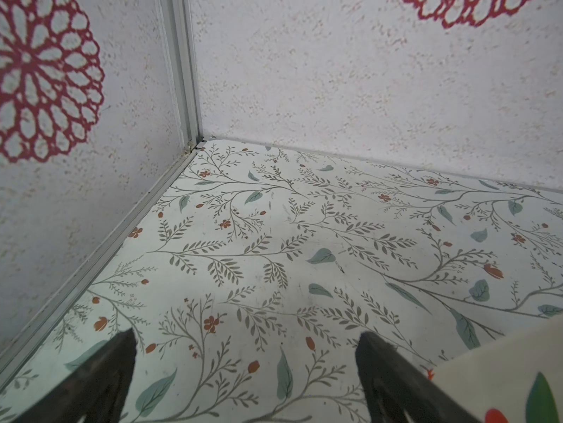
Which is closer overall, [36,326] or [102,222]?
[36,326]

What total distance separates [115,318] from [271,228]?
0.177m

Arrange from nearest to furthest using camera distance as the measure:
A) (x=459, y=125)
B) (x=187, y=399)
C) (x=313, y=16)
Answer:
(x=187, y=399) → (x=313, y=16) → (x=459, y=125)

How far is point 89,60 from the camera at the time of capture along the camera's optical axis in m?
0.236

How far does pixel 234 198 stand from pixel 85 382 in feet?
0.881

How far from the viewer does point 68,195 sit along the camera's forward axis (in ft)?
0.781

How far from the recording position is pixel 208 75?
409mm

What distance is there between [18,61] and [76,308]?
21.1 centimetres

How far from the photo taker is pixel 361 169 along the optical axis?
0.398m

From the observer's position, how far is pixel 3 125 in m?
0.168

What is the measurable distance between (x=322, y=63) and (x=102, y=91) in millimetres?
312

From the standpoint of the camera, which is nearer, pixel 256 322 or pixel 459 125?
pixel 256 322

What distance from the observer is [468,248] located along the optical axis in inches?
11.87

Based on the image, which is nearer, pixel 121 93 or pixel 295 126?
pixel 121 93

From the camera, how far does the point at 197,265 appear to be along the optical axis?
9.41 inches

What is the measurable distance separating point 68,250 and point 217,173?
21.2cm

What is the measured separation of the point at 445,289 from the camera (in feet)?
0.848

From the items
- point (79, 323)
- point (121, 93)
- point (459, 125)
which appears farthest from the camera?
point (459, 125)

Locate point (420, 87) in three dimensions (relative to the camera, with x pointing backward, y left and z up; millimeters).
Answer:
(-383, -199, 170)

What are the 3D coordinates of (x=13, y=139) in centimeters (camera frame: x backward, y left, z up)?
(-17.7, 24.0, 6.1)

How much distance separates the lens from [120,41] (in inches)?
10.73

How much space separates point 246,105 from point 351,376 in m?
0.402

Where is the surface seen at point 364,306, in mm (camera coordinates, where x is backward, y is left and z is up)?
(-233, -73, -82)
